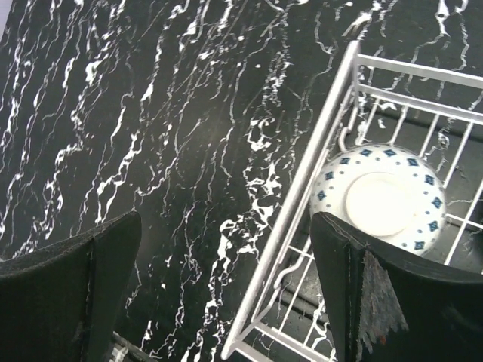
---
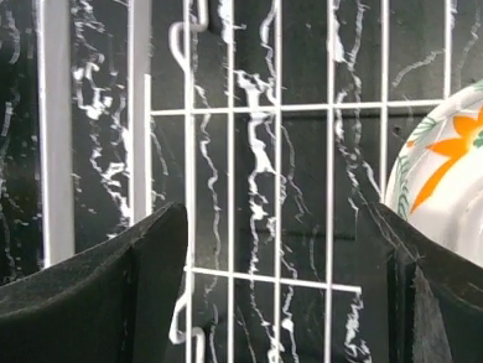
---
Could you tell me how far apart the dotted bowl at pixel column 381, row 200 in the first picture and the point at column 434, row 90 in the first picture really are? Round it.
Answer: 0.17m.
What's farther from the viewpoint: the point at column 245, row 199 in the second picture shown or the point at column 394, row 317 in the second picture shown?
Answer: The point at column 245, row 199 in the second picture shown.
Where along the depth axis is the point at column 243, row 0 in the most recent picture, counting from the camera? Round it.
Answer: 0.29m.
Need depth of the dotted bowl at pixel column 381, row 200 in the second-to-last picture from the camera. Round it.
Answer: 0.22m.
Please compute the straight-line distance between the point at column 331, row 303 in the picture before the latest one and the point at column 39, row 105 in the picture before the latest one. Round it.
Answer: 0.59m.
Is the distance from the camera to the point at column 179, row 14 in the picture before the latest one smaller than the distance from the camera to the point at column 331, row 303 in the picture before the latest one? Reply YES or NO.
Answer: NO.
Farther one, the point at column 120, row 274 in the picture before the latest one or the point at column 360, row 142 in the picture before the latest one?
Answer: The point at column 360, row 142 in the picture before the latest one.
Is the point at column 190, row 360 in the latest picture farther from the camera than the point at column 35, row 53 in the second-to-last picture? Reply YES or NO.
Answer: NO.
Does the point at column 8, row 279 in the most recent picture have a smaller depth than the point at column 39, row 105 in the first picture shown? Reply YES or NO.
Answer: YES.
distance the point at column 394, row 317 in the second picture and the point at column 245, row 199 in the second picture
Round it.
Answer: 0.20m.
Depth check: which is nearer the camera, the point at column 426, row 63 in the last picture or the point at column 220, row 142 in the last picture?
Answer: The point at column 426, row 63 in the last picture.
